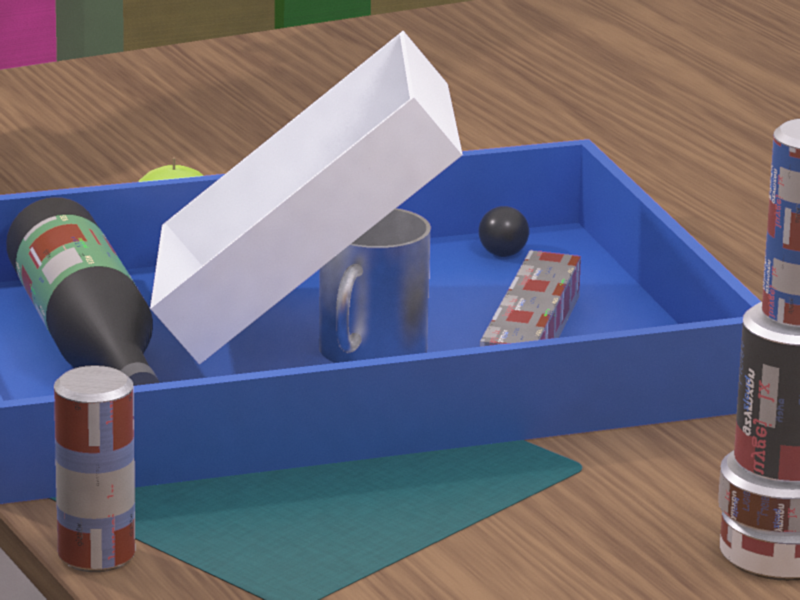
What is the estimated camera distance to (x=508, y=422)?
245.1 centimetres

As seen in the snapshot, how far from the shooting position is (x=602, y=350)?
96.55 inches

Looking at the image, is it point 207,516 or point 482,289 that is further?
point 482,289

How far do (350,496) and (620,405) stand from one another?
23.5 cm

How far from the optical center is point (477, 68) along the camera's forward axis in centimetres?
323.5

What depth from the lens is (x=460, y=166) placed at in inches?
110.17

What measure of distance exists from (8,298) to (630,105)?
0.734 meters

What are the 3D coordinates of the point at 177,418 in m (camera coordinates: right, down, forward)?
(-0.159, 0.085, 2.364)

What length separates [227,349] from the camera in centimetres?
259.4

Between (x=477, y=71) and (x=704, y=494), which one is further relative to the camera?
(x=477, y=71)

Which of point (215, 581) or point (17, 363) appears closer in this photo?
point (215, 581)

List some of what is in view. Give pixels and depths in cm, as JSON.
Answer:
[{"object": "can", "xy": [95, 468], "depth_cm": 222.1}, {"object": "bottle", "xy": [81, 288], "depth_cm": 251.5}]

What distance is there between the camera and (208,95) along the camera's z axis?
3147 mm

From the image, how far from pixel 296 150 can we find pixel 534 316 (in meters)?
0.248

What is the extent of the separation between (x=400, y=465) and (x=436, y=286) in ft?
1.086

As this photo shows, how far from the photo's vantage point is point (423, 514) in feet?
7.692

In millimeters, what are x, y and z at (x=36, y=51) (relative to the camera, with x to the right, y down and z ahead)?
(-470, -322, 4285)

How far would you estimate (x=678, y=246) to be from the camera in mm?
2640
